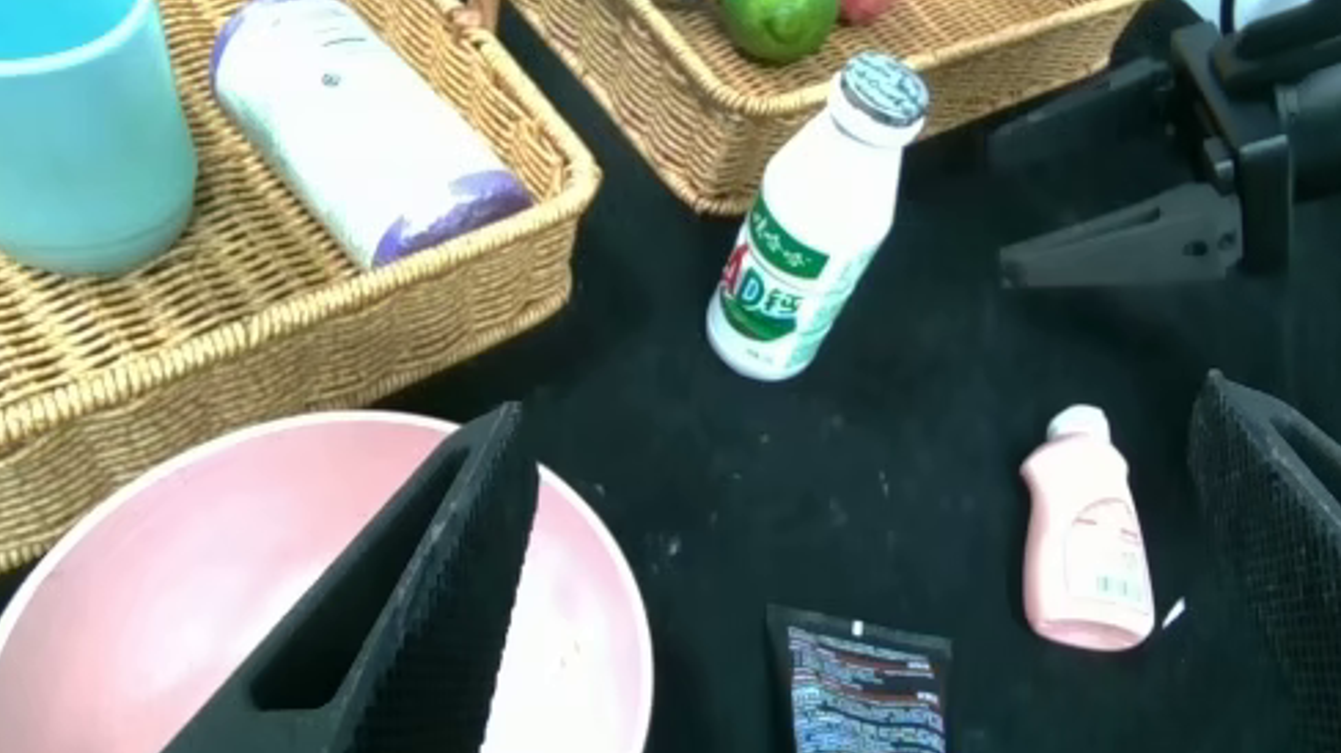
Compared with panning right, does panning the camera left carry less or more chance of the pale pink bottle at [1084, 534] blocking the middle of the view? less
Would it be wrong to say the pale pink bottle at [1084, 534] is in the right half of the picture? no
